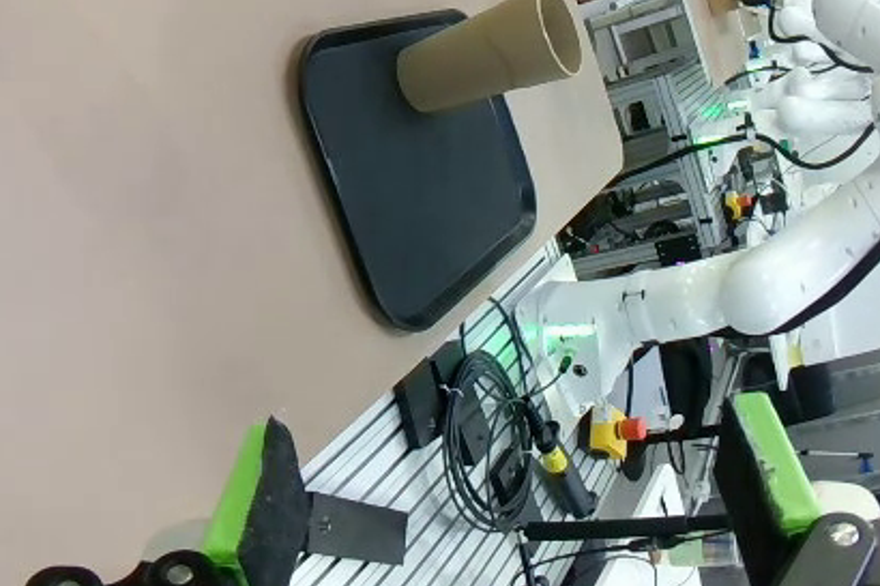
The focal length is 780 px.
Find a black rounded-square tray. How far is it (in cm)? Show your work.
Location: (434, 200)
Endpoints: (374, 24), (468, 291)
Size in pixels = √((468 − 374)² + (291 − 24)²) = 283 px
True size ≈ 26.6 cm
Distance = focal length × true size ÷ size in pixels = 780 × 26.6 ÷ 283 = 73.3 cm
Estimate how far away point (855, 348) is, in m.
2.25
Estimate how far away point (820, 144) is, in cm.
250.4
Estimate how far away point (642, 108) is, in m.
2.83
